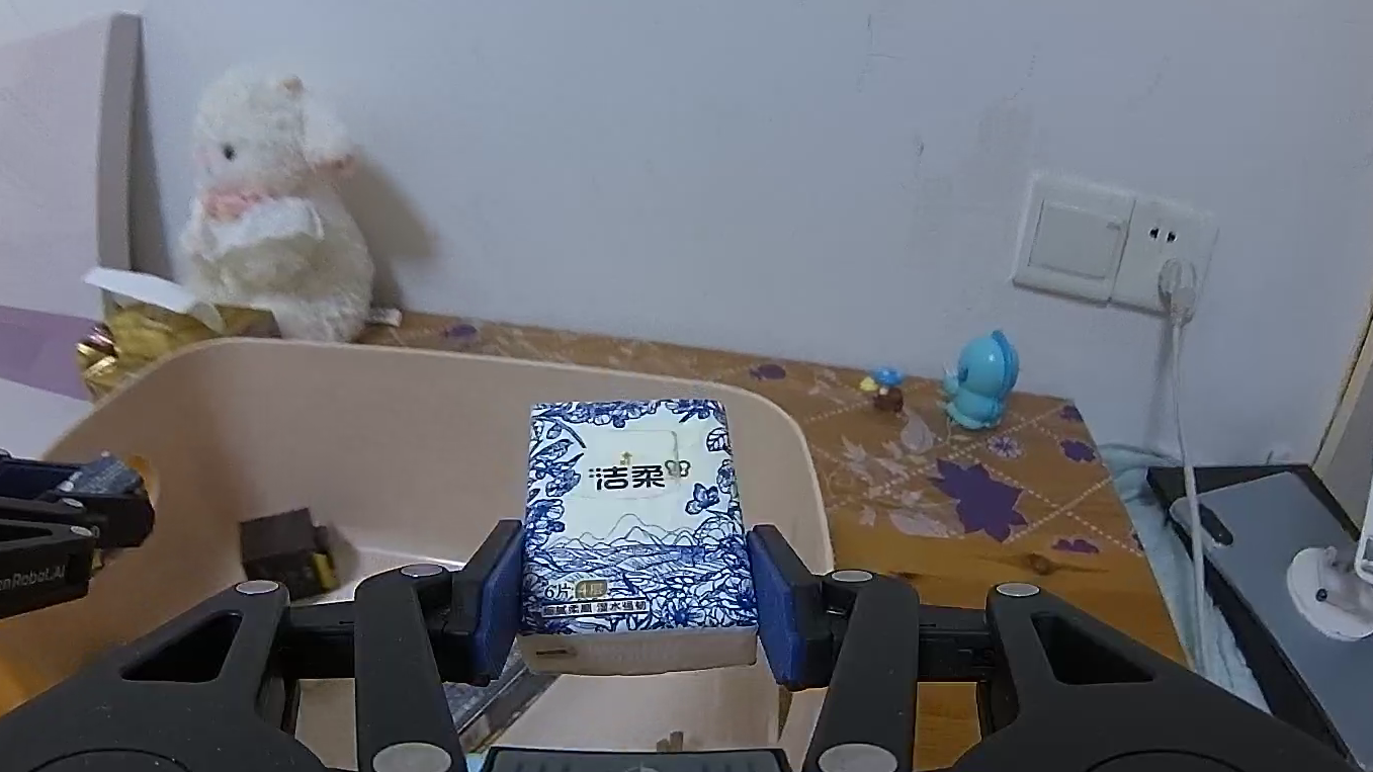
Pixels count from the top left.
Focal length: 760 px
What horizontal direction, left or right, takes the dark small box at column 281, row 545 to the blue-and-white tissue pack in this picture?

right

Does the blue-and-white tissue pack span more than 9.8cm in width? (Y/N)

N.

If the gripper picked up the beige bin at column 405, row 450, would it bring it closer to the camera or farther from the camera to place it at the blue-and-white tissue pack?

closer

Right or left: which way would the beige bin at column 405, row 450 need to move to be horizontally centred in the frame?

right

